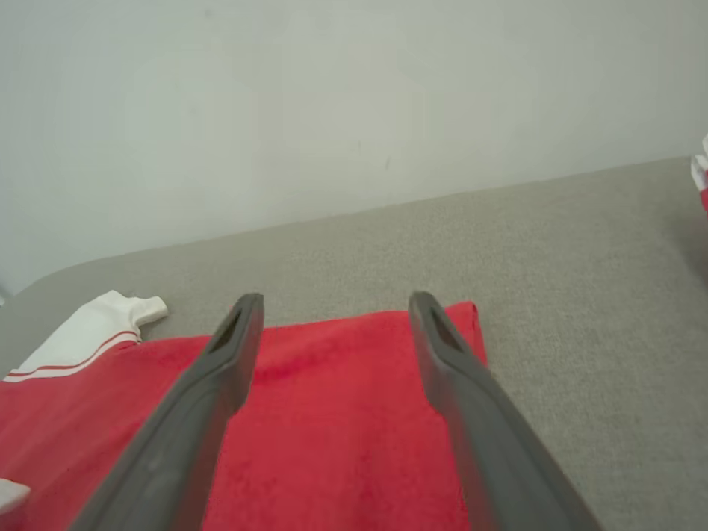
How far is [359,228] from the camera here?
15.09 inches

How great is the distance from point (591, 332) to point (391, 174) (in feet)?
1.272

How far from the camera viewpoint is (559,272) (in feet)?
0.837

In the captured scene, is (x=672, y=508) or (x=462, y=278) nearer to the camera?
(x=672, y=508)

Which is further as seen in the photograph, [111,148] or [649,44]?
[111,148]

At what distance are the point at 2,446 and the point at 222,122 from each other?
447 mm

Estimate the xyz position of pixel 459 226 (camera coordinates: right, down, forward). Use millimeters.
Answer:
(96, -35, 336)

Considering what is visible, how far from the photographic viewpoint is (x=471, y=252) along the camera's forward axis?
297 millimetres

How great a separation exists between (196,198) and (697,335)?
0.646m

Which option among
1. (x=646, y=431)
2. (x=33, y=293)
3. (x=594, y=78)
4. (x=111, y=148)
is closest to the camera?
(x=646, y=431)

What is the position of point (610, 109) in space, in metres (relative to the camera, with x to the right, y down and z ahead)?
(0.317, -0.193, 0.450)

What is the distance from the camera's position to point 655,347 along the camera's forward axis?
7.68 inches

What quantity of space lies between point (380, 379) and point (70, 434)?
0.220 meters

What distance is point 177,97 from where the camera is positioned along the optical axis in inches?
20.44

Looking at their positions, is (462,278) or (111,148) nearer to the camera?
(462,278)

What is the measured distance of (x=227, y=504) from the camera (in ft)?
0.614

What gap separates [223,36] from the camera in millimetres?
460

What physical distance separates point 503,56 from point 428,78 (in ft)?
0.294

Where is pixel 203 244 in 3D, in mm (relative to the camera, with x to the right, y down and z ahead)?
(-187, -26, 454)

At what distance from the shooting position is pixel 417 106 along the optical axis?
482 mm

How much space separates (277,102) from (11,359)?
43.2 cm

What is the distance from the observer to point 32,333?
0.394m

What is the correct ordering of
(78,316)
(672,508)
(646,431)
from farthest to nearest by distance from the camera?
(78,316) > (646,431) > (672,508)
